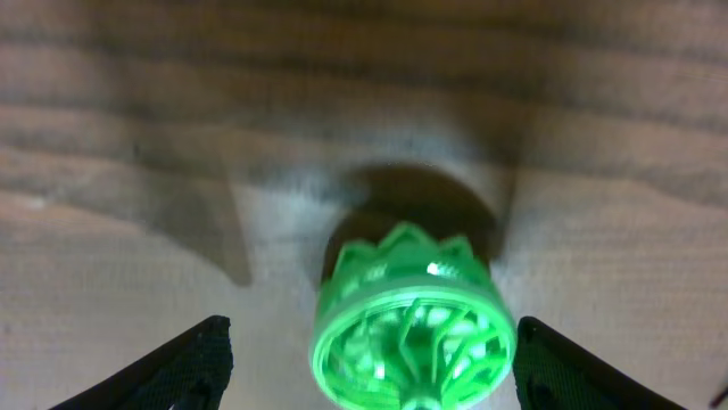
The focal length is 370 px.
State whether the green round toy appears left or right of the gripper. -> right
